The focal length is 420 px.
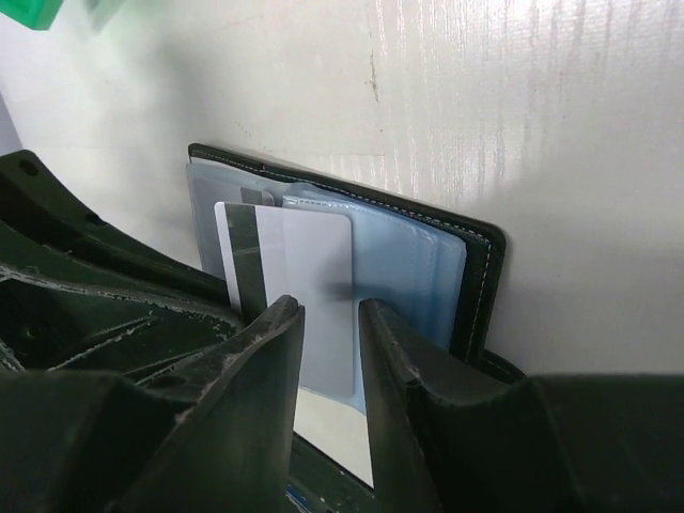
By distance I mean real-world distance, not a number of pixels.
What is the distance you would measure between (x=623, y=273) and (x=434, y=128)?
5.9 cm

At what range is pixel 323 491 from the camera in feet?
0.83

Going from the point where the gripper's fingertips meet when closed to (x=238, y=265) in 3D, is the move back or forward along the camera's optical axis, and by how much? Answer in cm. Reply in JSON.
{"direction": "forward", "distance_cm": 2.6}

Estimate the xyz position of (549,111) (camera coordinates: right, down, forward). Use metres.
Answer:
(0.048, -0.032, 0.095)

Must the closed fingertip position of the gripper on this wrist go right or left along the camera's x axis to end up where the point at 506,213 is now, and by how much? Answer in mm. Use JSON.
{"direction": "right", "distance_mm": 46}

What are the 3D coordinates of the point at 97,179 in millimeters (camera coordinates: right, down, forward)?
(-201, -62, 346)

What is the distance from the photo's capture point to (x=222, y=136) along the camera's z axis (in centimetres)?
19.2

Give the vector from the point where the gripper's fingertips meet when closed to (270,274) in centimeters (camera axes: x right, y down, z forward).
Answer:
(-2.5, -1.0, 1.9)

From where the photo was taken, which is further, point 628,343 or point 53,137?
point 53,137

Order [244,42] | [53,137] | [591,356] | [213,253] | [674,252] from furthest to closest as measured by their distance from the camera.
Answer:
1. [53,137]
2. [213,253]
3. [244,42]
4. [591,356]
5. [674,252]

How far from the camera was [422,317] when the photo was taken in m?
0.14

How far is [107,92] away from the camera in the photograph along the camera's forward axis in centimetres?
26.7

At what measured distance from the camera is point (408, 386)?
69mm

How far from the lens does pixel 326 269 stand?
0.508 feet

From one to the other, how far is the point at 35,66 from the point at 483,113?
409mm

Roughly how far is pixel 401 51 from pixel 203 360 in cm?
9.4

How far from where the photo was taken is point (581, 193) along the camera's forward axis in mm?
96

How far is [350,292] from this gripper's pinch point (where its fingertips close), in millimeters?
9

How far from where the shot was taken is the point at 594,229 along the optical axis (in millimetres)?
96

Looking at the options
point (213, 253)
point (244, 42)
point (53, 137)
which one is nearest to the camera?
point (244, 42)

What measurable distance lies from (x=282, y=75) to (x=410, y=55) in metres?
0.06

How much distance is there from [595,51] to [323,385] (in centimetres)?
15.2

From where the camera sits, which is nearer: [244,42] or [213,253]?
[244,42]

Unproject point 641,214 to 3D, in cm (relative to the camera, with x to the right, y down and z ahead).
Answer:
(6.5, -0.8, 8.9)

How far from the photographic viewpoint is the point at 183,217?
0.829 feet

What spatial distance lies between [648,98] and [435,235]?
5.9cm

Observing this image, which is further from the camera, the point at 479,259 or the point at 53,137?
the point at 53,137
